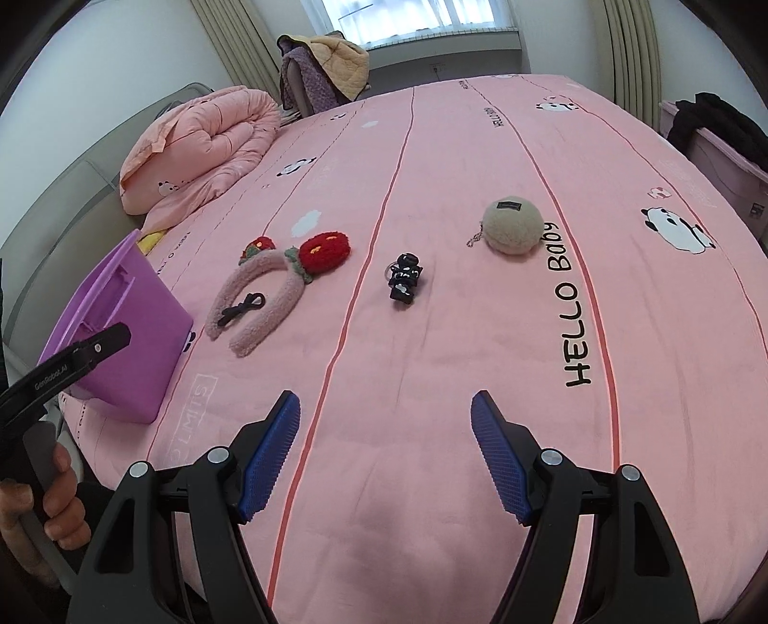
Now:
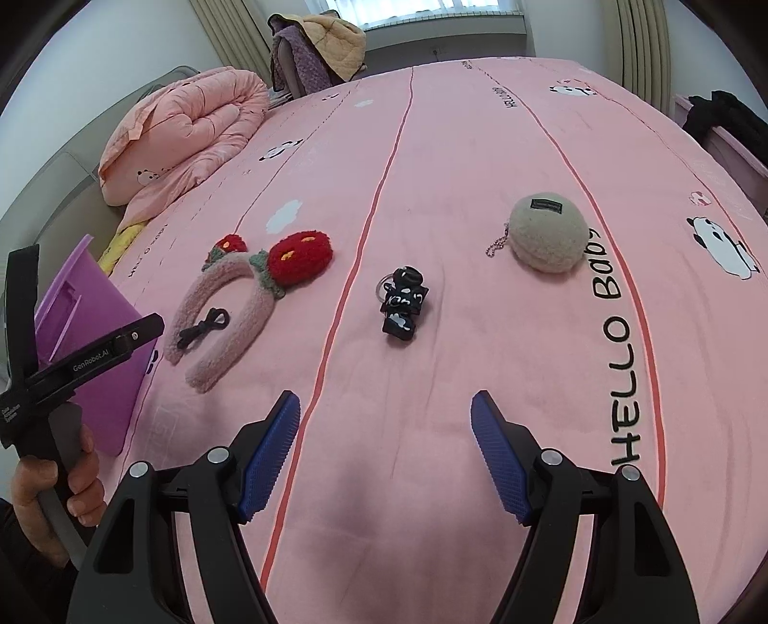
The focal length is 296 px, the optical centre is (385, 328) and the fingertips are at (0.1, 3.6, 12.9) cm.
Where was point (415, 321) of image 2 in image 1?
[413, 291]
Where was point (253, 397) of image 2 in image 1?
[288, 356]
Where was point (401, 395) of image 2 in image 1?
[404, 340]
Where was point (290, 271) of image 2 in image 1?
[318, 262]
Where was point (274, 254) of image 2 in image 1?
[305, 249]
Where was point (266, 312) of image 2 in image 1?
[298, 292]
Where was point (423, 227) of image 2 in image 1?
[420, 228]
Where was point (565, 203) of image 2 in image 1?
[525, 203]
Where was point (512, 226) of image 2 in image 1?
[484, 223]
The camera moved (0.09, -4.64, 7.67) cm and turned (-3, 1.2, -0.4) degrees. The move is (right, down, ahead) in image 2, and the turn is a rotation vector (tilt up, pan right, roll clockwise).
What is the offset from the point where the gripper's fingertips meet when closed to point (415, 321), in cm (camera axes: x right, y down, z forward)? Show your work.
Match in image 1: (413, 291)
Lens distortion: small
Without the rotation = (413, 291) rotated by (3, -1.2, 0.4) degrees = (407, 275)
Disparity in y = 275 - 321 = -46 px
Pixels from centre = 275 - 328 = -53 px
Depth = (focal length × move down - pixels from centre × move ahead) / disparity = (296 × (-4.64) - (-53) × 7.67) / (-46) = (-1373.44 - (-406.51)) / (-46) = -966.93 / (-46) = 21.0 cm
Right of the camera = (x - centre x) × depth / focal length = (415 - 385) × 21.0 / 296 = 2.1 cm
Down from the camera = (y - centre y) × depth / focal length = (321 - 328) × 21.0 / 296 = -0.5 cm
From the fingertips = (right, down, depth) - fingertips = (2.1, -0.5, 21.0) - (0.1, 3.6, 12.9) = (2.0, -4.1, 8.1) cm
Would closing now pinch that exact spot? no
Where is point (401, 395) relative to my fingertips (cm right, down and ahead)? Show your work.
Match in image 1: (404, 340)
Lens distortion: small
Without the rotation = (404, 340) rotated by (3, -1.2, 0.4) degrees = (398, 325)
Disparity in y = 325 - 395 = -70 px
Pixels from centre = 325 - 328 = -3 px
Depth = (focal length × move down - pixels from centre × move ahead) / disparity = (296 × (-4.64) - (-3) × 7.67) / (-70) = (-1373.44 - (-23.01)) / (-70) = -1350.43 / (-70) = 19.3 cm
Right of the camera = (x - centre x) × depth / focal length = (401 - 385) × 19.3 / 296 = 1.0 cm
Down from the camera = (y - centre y) × depth / focal length = (395 - 328) × 19.3 / 296 = 4.4 cm
From the fingertips = (right, down, depth) - fingertips = (1.0, 4.4, 19.3) - (0.1, 3.6, 12.9) = (0.9, 0.8, 6.4) cm
Would closing now pinch that exact spot? no
